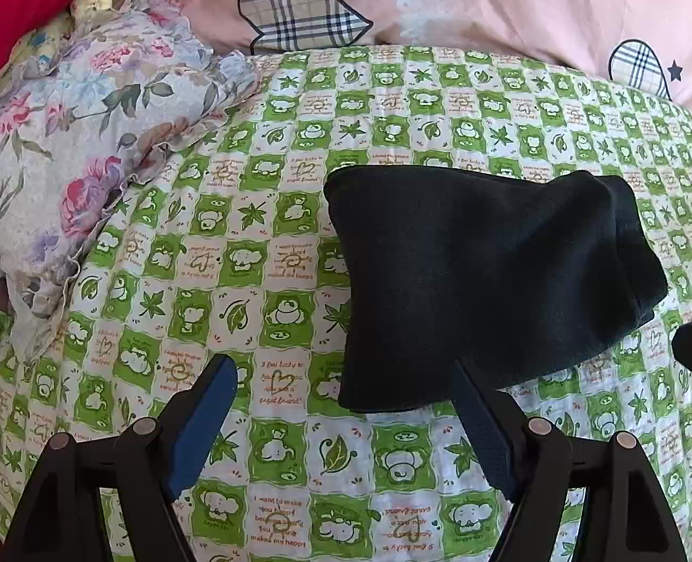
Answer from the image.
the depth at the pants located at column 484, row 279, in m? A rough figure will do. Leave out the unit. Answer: 0.18
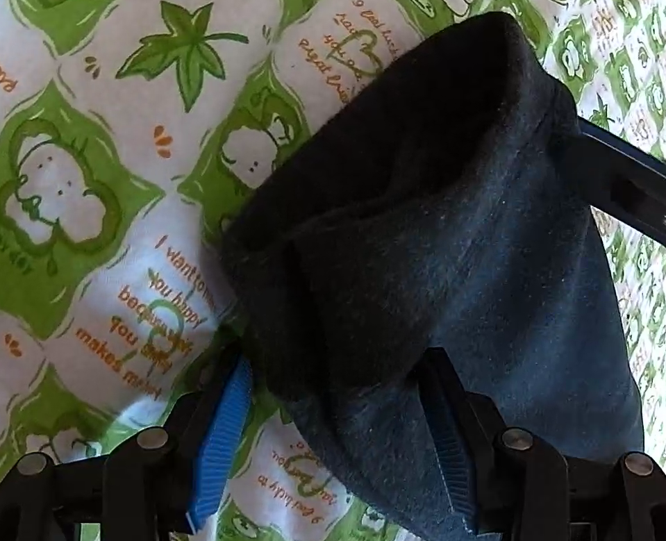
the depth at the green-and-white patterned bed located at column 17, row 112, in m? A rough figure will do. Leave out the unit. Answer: 0.07
